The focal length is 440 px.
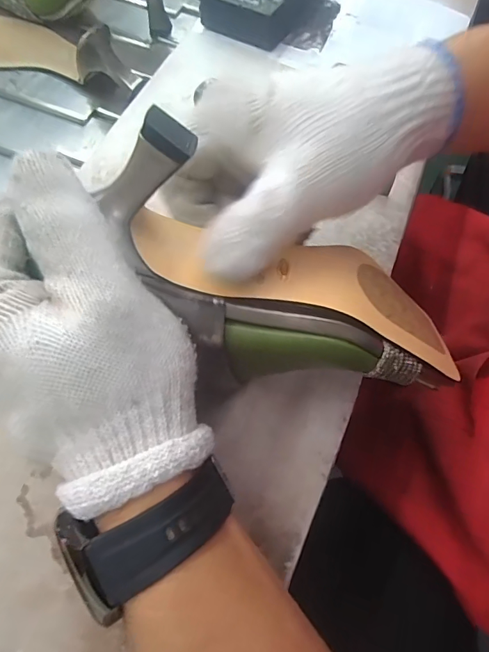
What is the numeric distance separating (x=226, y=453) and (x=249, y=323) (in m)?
0.096

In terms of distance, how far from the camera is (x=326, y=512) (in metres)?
0.459

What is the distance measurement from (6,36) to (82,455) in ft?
1.721

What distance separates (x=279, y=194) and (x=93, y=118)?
347 mm

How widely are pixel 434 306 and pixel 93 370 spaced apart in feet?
1.305

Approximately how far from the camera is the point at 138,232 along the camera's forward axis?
0.642ft

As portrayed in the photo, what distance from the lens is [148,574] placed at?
16.8 centimetres

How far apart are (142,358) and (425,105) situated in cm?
17.0

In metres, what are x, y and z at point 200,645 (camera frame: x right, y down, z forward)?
(-0.015, 0.113, 0.165)

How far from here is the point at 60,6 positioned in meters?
0.486

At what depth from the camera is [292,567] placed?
238mm

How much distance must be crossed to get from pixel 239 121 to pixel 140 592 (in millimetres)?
193

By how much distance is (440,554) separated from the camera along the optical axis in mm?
347

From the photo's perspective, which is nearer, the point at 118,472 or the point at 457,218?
the point at 118,472

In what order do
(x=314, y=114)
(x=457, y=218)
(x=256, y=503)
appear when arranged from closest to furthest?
1. (x=314, y=114)
2. (x=256, y=503)
3. (x=457, y=218)

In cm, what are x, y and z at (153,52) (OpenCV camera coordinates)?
(-10.1, -31.0, 50.1)

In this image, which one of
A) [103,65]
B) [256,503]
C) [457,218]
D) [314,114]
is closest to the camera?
[314,114]

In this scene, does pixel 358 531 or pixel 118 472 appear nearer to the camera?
pixel 118 472

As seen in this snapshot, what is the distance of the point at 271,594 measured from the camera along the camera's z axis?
0.627ft

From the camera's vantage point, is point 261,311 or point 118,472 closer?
point 118,472

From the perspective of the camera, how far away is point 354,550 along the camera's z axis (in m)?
0.441

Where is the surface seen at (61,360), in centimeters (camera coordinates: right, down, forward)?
(-6.2, 1.2, 16.1)

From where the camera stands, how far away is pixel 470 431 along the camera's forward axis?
35.3 centimetres
